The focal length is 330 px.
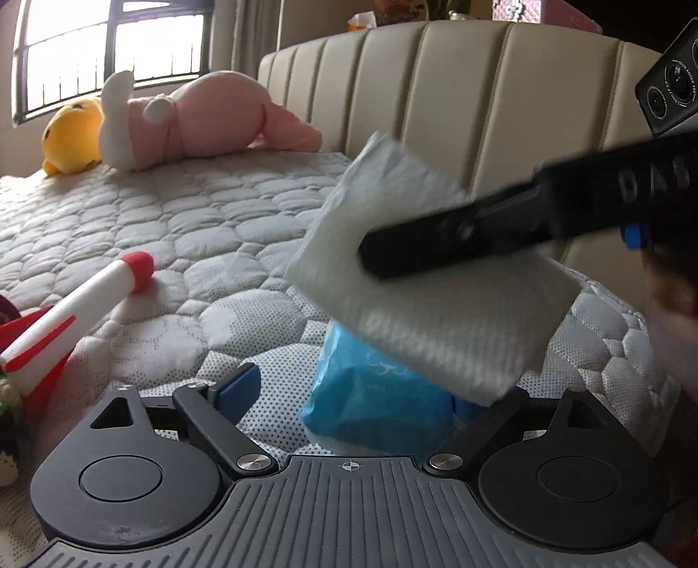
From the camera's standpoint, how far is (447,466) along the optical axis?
5.8 centimetres

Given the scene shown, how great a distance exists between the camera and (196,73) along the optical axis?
157.3cm

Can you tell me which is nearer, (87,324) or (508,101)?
(87,324)

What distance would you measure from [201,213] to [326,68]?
60.4 cm

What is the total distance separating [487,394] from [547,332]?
0.096ft

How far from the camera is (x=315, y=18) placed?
1.03 m

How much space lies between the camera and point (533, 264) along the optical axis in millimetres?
97

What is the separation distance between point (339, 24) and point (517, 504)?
1.58 m

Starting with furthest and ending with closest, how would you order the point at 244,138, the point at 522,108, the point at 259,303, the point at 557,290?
the point at 244,138 > the point at 522,108 > the point at 259,303 > the point at 557,290

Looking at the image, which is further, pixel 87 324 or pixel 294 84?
pixel 294 84

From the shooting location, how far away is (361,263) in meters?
0.11

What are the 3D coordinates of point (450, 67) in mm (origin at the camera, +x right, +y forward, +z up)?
(171, 439, 371)

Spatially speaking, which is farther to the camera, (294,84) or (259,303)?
(294,84)

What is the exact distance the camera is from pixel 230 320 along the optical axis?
216 mm

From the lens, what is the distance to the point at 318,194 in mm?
447

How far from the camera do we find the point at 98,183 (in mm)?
506

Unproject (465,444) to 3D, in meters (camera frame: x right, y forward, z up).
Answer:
(0.027, 0.066, -0.036)

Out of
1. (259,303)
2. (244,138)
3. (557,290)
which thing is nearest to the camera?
(557,290)

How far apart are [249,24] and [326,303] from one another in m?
2.08

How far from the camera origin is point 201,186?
47.0cm

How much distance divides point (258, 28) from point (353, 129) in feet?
4.87

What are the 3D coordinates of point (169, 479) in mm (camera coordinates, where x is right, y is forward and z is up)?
(-34, 47, -36)
